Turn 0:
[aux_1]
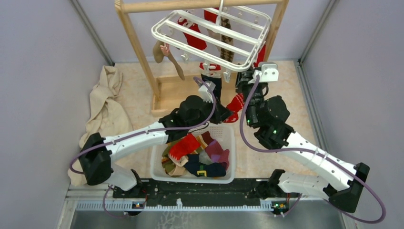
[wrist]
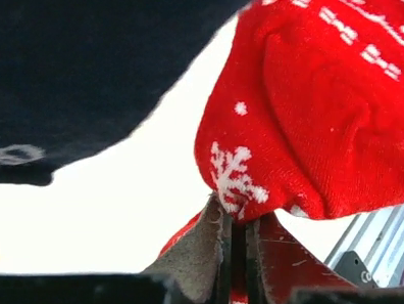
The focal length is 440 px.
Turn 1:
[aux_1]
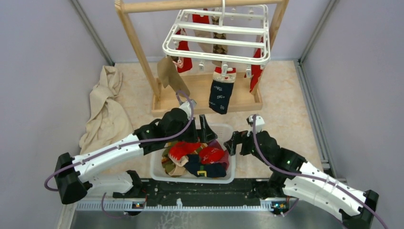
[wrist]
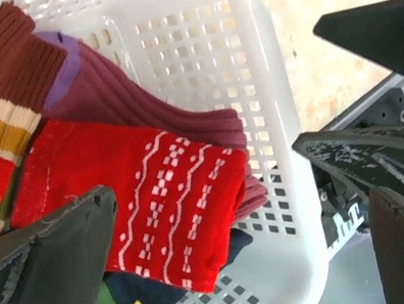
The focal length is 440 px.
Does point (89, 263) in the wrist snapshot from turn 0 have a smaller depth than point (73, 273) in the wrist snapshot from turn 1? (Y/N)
N

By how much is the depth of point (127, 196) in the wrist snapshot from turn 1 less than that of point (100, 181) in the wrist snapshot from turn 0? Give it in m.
0.141 meters

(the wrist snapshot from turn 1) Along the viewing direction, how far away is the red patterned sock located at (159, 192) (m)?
0.233 meters

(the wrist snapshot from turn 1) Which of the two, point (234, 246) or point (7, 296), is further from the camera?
Point (234, 246)

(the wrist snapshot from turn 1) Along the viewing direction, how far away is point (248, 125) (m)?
0.277 meters

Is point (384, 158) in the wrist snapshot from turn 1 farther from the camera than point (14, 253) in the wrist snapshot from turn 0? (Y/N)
N

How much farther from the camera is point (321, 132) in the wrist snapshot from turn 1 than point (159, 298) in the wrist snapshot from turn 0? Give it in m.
0.162 meters

